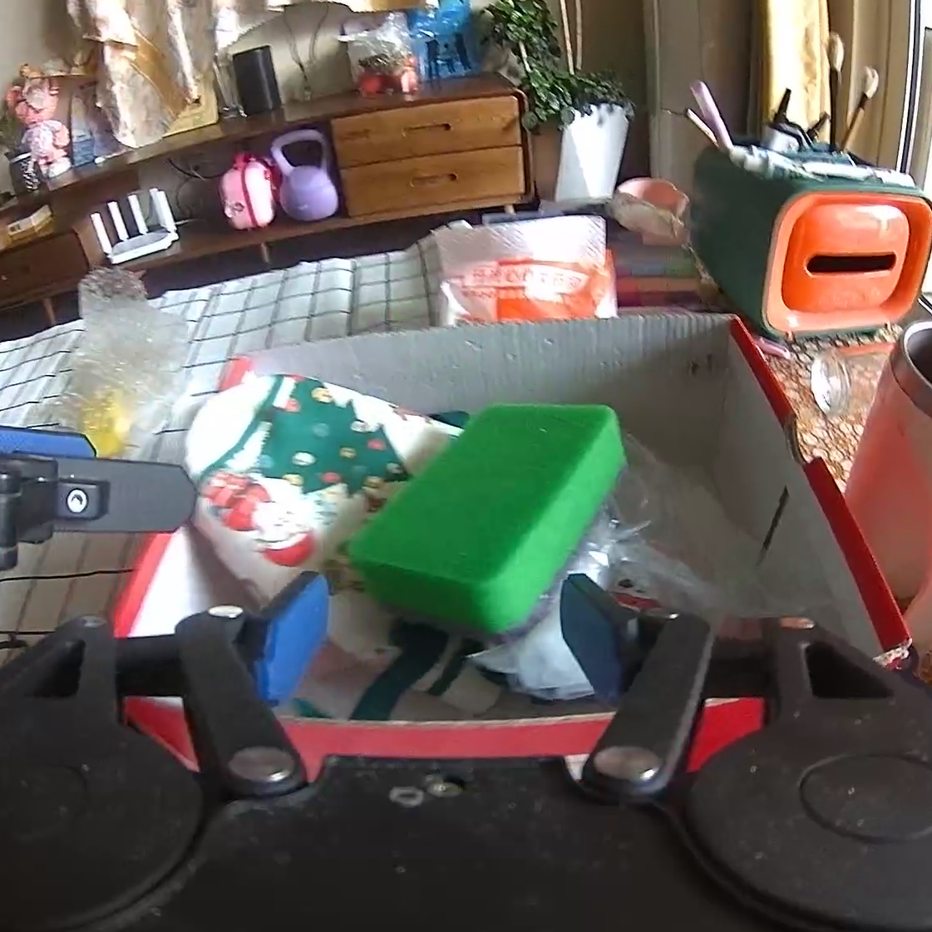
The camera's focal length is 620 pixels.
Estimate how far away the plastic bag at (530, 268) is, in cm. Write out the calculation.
Actual size ≈ 12.3 cm
Opposite edges: (442, 273), (610, 265)
Size in pixels = √((610 − 442)² + (273 − 265)²) = 168 px
Depth = focal length × actual size / size in pixels = 620 × 12.3 / 168 = 45.4 cm
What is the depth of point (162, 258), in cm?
172.0
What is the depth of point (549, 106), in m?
1.46
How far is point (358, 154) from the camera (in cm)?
154.0
